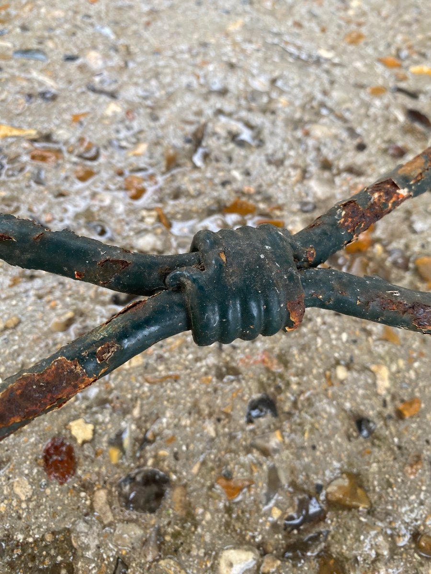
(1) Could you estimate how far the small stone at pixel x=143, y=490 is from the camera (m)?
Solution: ~0.388m
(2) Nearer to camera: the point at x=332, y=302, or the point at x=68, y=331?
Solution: the point at x=332, y=302
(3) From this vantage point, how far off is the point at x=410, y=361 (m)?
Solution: ~0.444m
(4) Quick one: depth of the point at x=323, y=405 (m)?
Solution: ~0.423m
